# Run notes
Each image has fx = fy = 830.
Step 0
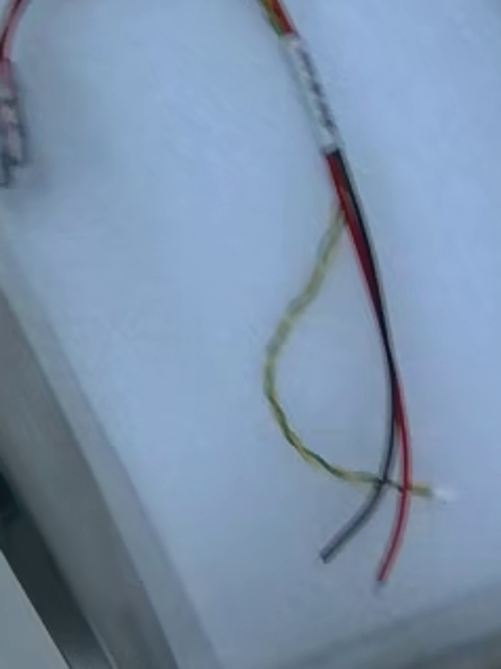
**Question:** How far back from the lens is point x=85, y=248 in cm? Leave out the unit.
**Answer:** 19.6

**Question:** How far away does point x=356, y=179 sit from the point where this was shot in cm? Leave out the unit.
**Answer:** 18.6

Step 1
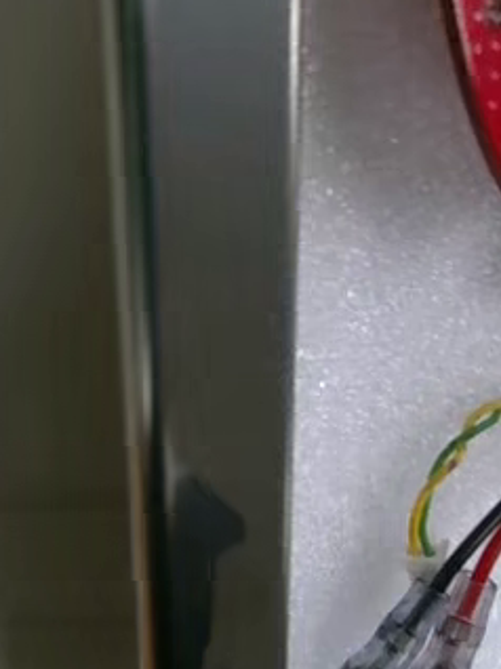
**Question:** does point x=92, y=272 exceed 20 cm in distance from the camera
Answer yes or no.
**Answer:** no

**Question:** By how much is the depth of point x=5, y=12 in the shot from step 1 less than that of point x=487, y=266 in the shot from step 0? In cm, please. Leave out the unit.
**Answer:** 9.4

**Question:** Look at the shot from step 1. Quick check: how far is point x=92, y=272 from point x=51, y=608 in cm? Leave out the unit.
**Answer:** 4.6

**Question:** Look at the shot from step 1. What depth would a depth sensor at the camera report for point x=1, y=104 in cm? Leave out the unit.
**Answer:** 9.3

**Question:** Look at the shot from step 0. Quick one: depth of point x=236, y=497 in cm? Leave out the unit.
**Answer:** 20.1

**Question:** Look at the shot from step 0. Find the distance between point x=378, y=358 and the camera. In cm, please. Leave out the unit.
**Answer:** 19.1

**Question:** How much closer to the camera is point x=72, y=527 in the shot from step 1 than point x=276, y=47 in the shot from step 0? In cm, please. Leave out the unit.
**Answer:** 7.7

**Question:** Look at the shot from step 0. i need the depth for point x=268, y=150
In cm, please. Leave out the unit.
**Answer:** 18.8

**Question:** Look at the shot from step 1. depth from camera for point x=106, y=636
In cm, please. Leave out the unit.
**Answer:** 11.3

